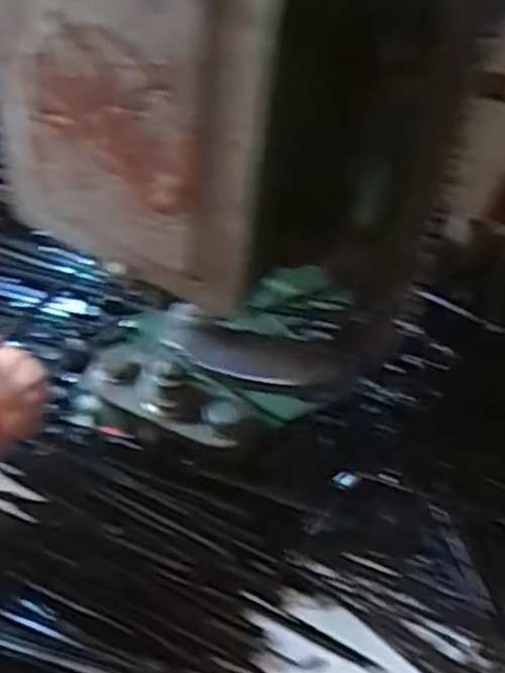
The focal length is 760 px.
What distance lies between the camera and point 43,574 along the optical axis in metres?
0.322

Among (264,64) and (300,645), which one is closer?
(264,64)

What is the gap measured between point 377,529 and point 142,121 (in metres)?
0.226

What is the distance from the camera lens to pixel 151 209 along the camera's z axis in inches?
8.71

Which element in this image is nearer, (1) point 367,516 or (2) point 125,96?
(2) point 125,96

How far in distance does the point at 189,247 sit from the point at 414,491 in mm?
188

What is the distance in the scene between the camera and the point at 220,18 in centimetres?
17.1

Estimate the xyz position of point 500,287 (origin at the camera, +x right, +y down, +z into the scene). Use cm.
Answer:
(12.5, -2.4, 39.0)

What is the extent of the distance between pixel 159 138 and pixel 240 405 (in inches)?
7.21

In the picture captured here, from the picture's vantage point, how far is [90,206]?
0.235 m

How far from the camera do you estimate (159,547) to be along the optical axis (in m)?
0.339

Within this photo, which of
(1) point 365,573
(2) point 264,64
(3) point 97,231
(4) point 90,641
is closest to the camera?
(2) point 264,64

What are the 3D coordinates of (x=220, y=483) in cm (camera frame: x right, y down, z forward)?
(-1.5, 7.0, 35.5)

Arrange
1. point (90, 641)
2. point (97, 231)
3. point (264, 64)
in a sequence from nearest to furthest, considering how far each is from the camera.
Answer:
1. point (264, 64)
2. point (97, 231)
3. point (90, 641)

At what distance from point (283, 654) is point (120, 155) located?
0.723 feet

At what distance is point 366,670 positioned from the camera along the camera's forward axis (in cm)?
32.0

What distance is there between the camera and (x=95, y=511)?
1.145 ft

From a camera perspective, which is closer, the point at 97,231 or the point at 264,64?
the point at 264,64

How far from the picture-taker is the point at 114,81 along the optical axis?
19.7 centimetres

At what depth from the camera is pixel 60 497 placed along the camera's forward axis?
354 millimetres

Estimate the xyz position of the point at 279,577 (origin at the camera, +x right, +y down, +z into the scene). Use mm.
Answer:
(12, 110, 340)

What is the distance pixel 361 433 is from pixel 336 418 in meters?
0.014

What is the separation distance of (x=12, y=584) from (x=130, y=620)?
0.176 ft
